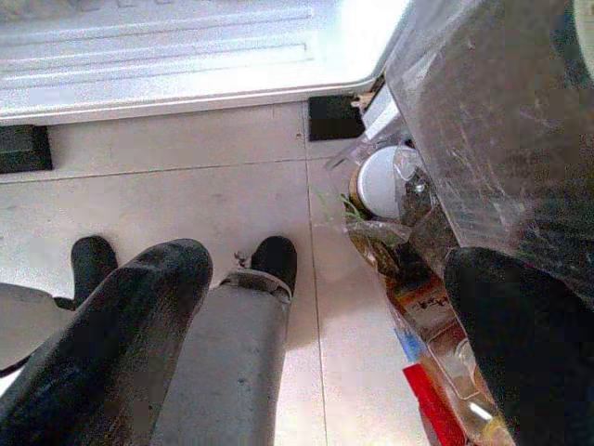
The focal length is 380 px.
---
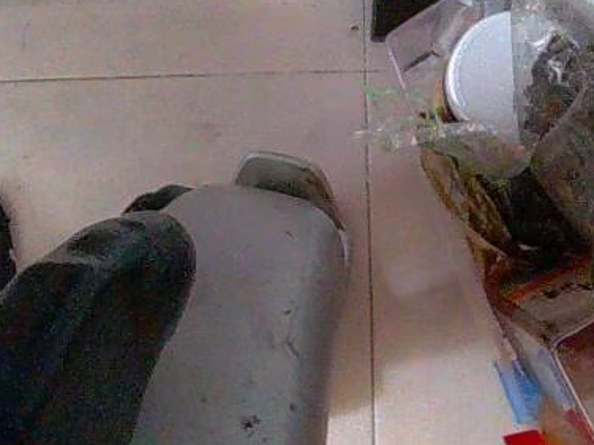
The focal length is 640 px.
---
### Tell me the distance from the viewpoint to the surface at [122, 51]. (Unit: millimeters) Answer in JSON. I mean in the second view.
{"value_mm": 587}

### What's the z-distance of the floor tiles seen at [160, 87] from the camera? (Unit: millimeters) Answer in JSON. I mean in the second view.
{"value_mm": 586}

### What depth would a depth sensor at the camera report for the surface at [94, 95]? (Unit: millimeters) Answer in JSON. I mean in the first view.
{"value_mm": 485}

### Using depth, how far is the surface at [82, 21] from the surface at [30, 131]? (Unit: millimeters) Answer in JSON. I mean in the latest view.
{"value_mm": 112}

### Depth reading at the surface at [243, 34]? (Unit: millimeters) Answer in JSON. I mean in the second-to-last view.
{"value_mm": 471}

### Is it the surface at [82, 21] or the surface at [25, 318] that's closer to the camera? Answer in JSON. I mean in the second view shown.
{"value": "surface at [25, 318]"}

